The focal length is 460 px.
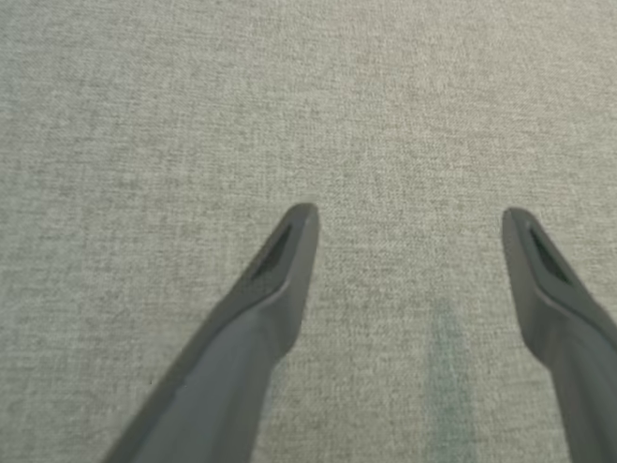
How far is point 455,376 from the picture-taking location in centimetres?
11.8

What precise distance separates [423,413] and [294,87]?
0.358 ft

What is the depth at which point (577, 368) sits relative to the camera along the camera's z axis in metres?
0.064

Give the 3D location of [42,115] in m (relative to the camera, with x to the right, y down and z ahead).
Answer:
(-0.076, -0.034, 0.143)

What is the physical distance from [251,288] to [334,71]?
0.104 meters

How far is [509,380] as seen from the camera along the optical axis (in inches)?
4.66

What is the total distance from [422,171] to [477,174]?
0.020m

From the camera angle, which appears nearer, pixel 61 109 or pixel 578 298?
pixel 578 298

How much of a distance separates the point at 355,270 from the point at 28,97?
109 mm

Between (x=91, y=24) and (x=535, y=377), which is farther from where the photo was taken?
(x=91, y=24)

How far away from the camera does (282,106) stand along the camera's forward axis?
0.152 meters

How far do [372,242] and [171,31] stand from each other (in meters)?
0.103

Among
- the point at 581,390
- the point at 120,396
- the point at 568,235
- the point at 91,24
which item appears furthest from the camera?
the point at 91,24

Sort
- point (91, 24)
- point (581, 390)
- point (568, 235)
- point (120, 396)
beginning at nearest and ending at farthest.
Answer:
point (581, 390), point (120, 396), point (568, 235), point (91, 24)

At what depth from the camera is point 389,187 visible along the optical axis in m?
0.141

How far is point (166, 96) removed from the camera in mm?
150

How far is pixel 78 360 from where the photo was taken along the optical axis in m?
0.115

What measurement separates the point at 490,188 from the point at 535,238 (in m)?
0.063

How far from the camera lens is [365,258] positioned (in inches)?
5.12

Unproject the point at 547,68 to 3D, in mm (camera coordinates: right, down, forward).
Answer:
(100, -69, 174)

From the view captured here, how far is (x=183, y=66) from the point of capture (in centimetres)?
15.6

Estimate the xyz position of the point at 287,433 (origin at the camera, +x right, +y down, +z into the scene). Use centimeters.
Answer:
(-0.4, 4.7, 11.1)
